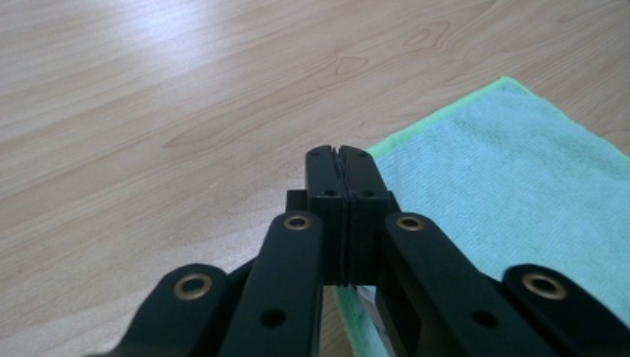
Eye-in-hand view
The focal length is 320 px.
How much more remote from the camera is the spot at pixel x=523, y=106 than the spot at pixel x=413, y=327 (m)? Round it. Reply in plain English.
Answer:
Something like 0.17 m.
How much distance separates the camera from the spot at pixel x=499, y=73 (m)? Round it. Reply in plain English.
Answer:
About 0.26 m from the camera.
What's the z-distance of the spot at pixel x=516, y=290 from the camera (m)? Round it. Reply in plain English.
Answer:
It's 0.06 m away.
